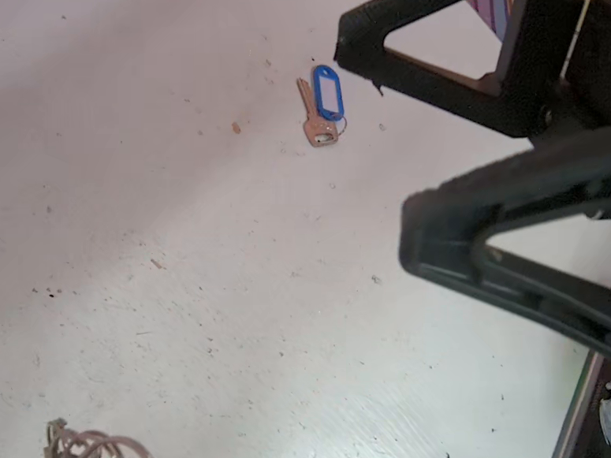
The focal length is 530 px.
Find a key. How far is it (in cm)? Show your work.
Location: (319, 129)
Endpoints: (297, 83), (328, 145)
Apparent span = √((328 − 297)² + (145 − 83)²) = 69 px
Actual span ≈ 4.9 cm
Distance from the camera = focal length × actual span ÷ apparent span = 530 × 4.9 ÷ 69 = 37.6 cm
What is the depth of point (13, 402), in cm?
25.2
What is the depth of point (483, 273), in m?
0.105
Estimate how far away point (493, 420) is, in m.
0.381
